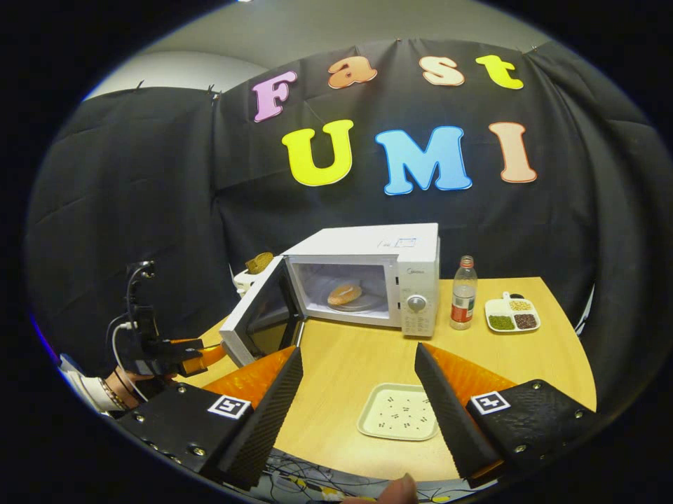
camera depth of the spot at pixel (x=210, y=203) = 990mm
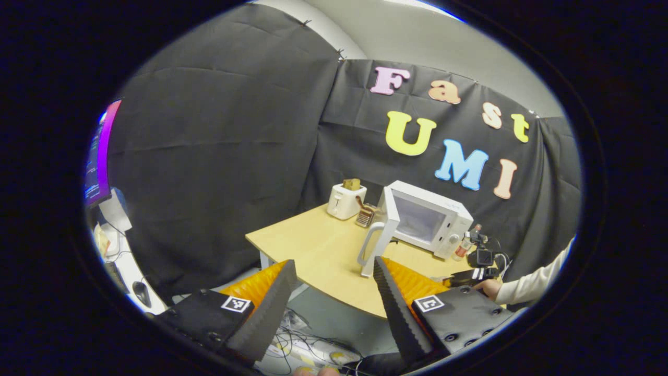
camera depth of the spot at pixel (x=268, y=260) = 531mm
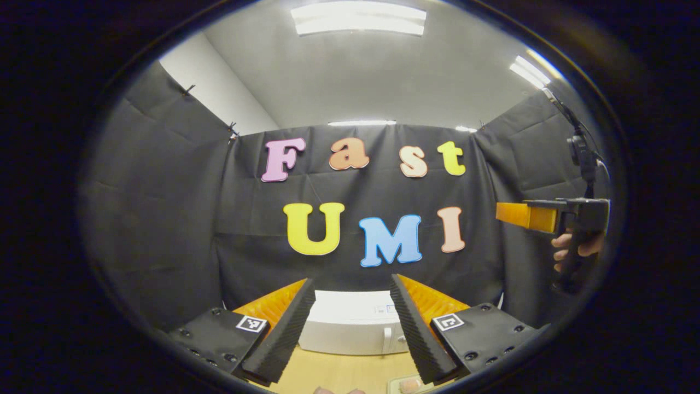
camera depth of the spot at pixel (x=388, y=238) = 946mm
